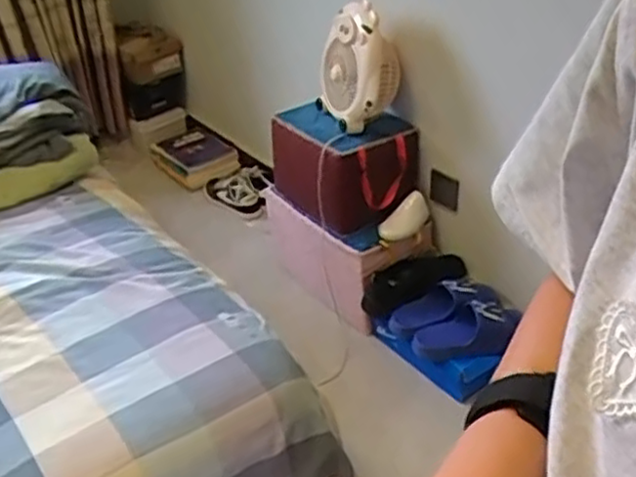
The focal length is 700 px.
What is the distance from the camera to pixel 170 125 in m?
2.342

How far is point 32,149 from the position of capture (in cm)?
145.6

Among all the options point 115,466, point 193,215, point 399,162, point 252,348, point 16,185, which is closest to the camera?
point 115,466

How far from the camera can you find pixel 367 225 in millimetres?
1576

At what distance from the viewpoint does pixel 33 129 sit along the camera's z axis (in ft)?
4.736

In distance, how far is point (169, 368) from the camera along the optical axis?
108.3 centimetres

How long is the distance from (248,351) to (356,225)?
63.8 cm

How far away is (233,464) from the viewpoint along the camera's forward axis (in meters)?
1.019

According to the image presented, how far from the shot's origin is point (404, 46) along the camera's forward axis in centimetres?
157.3

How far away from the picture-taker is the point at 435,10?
165.4cm

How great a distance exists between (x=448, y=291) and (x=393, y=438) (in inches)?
13.58

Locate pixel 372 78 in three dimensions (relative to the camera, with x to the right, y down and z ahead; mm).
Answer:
(118, -342, 1488)

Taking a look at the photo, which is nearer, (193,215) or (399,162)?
(399,162)

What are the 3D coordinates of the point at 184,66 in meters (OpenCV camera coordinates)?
(-0.450, -0.578, 2.365)

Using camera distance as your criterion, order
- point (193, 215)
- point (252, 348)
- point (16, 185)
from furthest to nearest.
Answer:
point (193, 215) → point (16, 185) → point (252, 348)

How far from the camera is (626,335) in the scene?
0.239 meters

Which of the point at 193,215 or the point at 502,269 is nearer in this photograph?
the point at 502,269

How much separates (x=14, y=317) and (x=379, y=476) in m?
0.756

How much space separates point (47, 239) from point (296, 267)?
2.156ft

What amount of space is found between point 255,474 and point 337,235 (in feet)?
2.399

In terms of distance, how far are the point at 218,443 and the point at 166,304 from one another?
0.292 m

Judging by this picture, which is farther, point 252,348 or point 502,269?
point 502,269

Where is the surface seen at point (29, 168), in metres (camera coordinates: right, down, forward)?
(-0.593, -0.144, 1.458)
